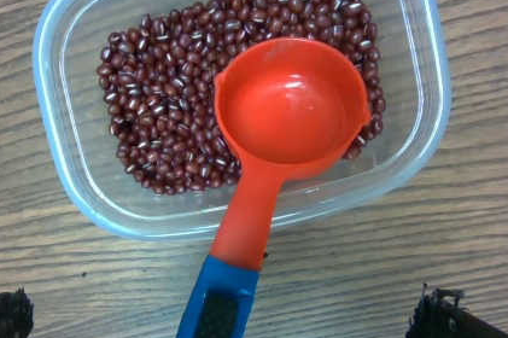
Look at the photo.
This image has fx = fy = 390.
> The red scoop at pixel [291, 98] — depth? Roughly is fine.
Maybe 0.19 metres.
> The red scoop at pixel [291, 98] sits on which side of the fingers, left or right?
That's right.
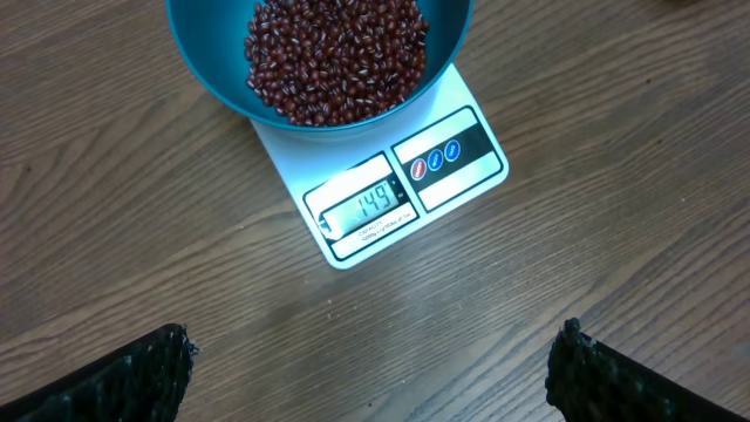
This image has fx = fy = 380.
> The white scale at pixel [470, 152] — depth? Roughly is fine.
Maybe 0.28 metres.
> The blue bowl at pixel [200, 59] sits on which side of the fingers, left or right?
That's left.
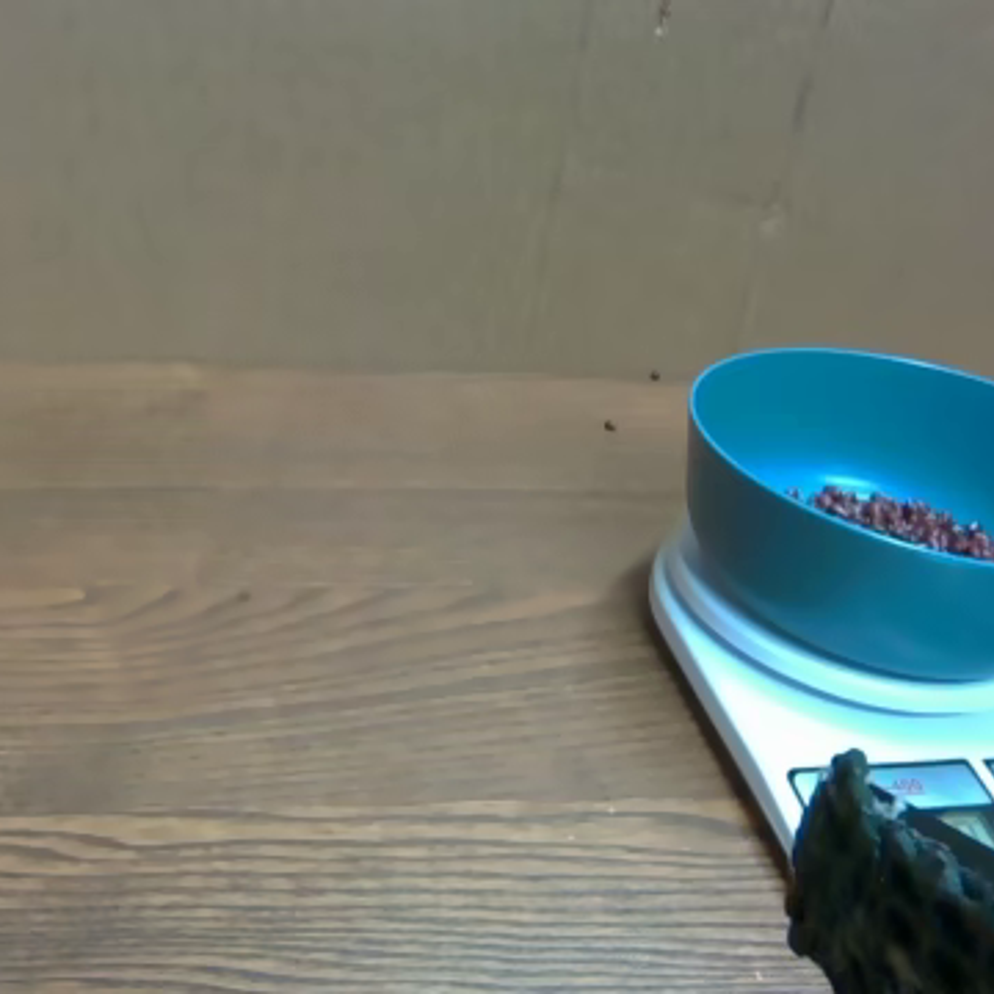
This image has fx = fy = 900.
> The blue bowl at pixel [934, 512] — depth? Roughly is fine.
Maybe 0.39 metres.
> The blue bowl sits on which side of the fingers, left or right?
That's right.
